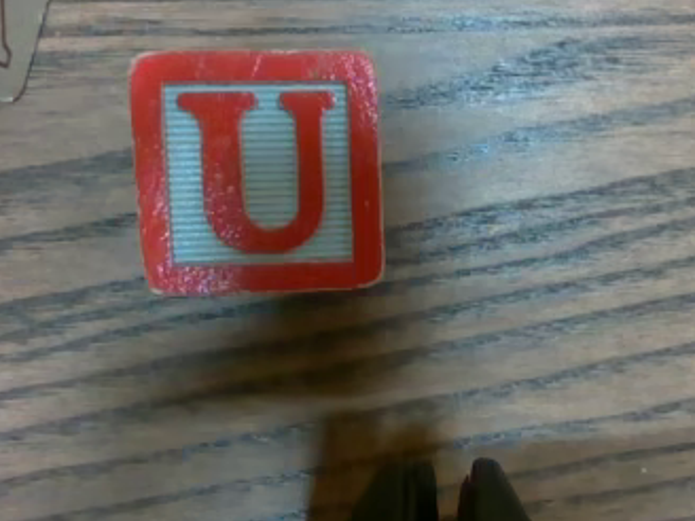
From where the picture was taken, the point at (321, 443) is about 4.8in away.
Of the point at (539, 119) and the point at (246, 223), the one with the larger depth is the point at (539, 119).
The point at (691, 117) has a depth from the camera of 4.5in.
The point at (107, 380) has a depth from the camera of 4.8in.
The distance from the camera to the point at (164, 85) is 3.4in.
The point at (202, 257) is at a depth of 3.5in.
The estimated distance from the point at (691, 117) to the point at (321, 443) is 3.4in.
